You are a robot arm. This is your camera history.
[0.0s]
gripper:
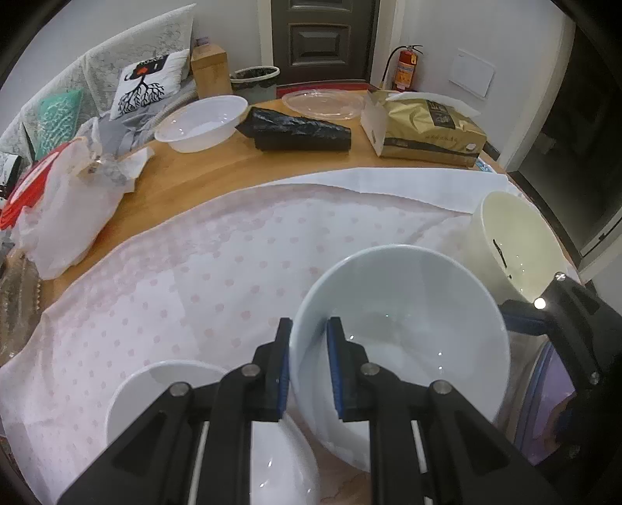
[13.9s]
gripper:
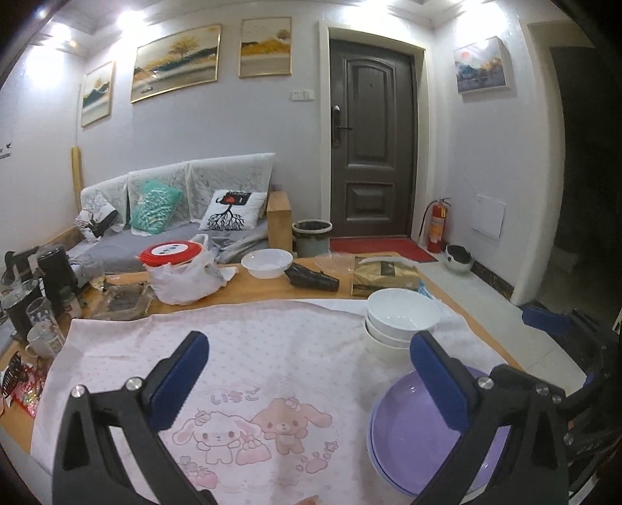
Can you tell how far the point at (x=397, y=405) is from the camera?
10.1 inches
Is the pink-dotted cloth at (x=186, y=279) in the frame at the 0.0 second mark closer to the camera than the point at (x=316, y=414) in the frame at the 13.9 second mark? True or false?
true
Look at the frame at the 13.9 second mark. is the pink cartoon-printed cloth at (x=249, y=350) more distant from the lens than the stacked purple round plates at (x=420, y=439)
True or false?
true
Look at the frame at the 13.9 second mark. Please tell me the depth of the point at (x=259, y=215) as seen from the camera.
60.5 inches
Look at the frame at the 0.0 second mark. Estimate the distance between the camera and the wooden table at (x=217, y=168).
10.0 inches
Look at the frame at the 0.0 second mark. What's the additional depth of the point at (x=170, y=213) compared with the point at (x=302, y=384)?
4.9 inches
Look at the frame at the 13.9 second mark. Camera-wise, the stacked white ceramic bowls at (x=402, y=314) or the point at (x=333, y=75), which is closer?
the stacked white ceramic bowls at (x=402, y=314)
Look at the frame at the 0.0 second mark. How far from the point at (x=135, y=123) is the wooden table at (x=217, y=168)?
28.3 inches
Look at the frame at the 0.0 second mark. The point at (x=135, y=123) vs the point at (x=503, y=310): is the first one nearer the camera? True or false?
false
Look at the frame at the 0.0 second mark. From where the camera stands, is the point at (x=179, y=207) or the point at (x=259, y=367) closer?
the point at (x=259, y=367)
